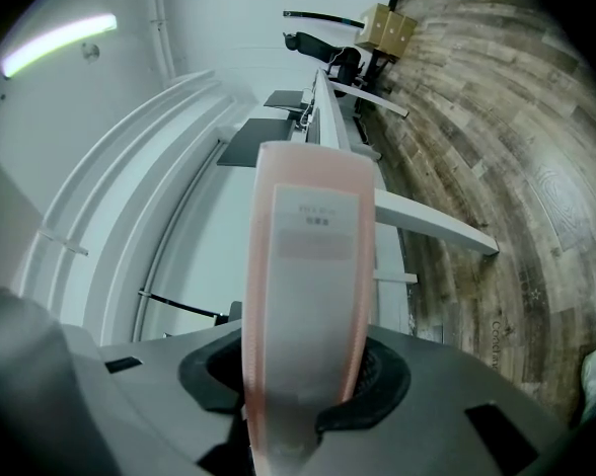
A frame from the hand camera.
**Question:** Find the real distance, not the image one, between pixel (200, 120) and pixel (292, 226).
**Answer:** 2.215 m.

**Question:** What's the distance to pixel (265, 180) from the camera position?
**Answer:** 0.063 m.

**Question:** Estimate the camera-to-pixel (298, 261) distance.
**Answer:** 0.062 m.

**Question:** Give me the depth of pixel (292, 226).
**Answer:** 0.063 m.

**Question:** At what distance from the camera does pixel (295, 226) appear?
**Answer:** 0.063 m.

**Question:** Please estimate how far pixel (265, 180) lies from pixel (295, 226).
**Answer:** 0.024 m.

